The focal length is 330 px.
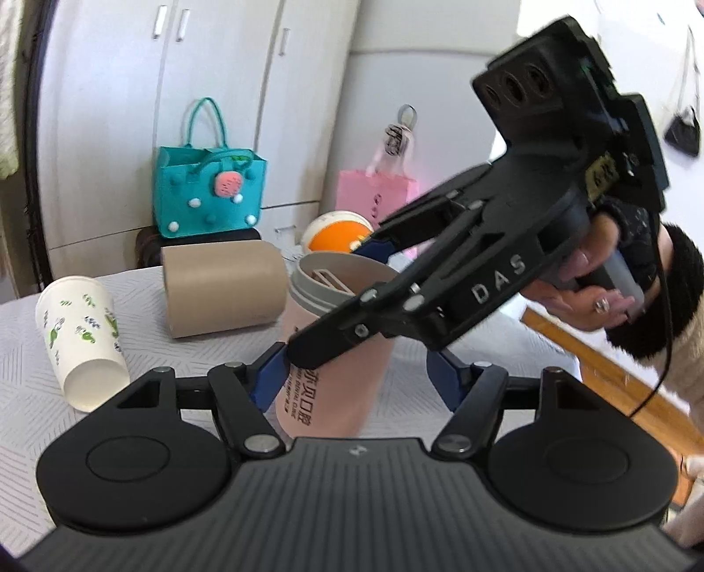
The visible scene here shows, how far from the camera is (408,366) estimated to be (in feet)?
0.916

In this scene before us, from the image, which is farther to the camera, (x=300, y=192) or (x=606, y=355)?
(x=606, y=355)

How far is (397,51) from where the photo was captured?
93.8cm

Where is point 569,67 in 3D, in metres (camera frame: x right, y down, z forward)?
(0.087, -0.083, 0.093)

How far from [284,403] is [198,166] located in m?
0.680

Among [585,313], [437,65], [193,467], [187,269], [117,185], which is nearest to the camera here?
[193,467]

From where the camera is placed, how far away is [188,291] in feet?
0.718

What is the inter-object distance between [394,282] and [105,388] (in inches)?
7.60

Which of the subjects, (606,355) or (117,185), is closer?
(117,185)

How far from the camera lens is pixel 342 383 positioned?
151 mm

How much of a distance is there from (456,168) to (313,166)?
56.6 cm

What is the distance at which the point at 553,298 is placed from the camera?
0.146 m

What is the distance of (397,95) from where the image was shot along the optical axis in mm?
984

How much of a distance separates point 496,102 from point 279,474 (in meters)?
0.184

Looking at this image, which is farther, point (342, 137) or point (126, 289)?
point (342, 137)

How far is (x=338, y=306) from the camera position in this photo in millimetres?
129

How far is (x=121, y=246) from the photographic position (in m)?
0.767

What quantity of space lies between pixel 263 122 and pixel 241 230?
377mm

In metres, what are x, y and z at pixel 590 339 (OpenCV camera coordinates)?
(1.294, 0.374, 1.440)

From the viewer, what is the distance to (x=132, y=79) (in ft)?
1.904

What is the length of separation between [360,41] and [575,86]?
1.244m

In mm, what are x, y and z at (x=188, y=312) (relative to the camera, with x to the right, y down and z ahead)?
(-125, 31, 223)

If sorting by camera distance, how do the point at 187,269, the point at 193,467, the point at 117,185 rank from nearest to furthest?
the point at 193,467 → the point at 187,269 → the point at 117,185
